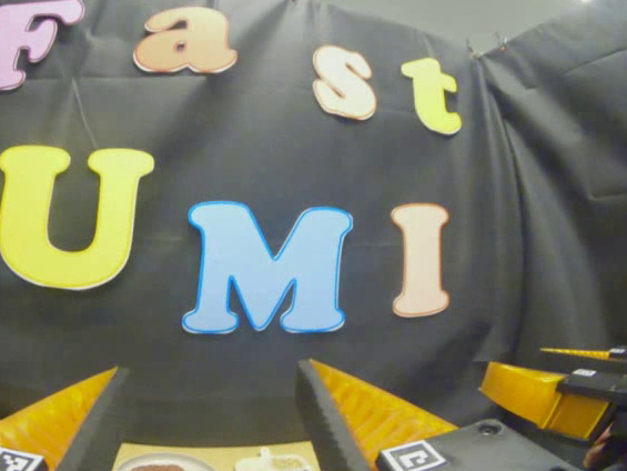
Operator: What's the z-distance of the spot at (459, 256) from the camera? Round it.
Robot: 56 cm
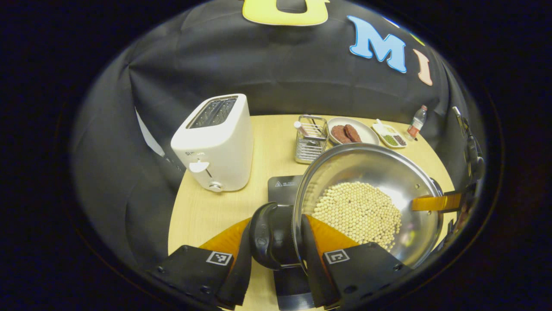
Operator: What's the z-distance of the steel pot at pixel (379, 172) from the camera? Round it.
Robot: 21 cm
